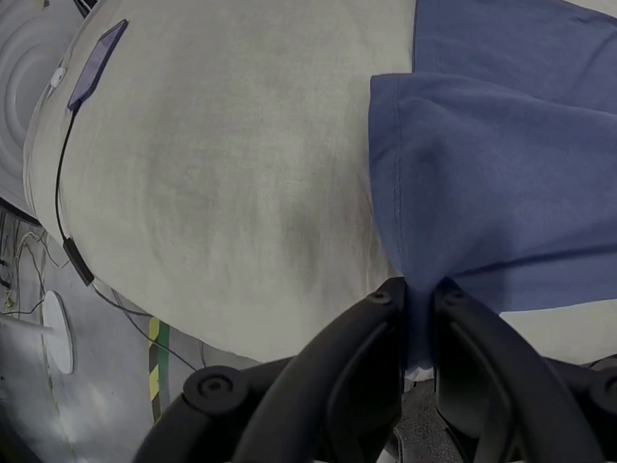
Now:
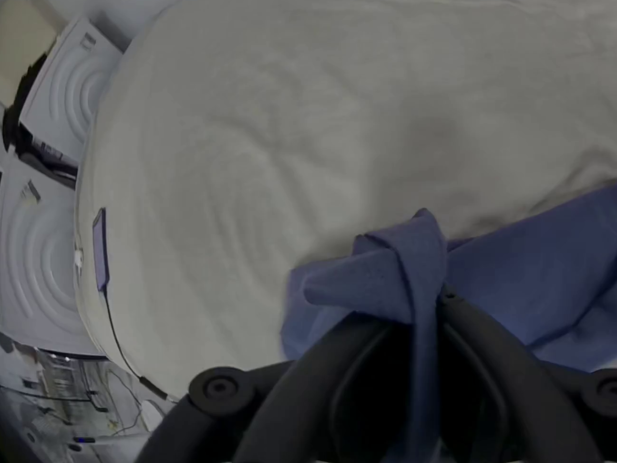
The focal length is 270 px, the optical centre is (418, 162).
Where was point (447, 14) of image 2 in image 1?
[614, 15]
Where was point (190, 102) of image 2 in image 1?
out of view
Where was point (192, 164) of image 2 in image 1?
out of view
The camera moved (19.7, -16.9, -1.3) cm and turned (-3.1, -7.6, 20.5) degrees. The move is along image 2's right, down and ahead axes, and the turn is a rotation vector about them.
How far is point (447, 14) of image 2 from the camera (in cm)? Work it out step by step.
Same point in image 1: (614, 15)
Lens distortion: too large to triangulate
Estimated depth ≈ 25.6 cm
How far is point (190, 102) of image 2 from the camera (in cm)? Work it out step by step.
Same point in image 1: out of view, so can't triangulate
Estimated depth ≈ 29.5 cm
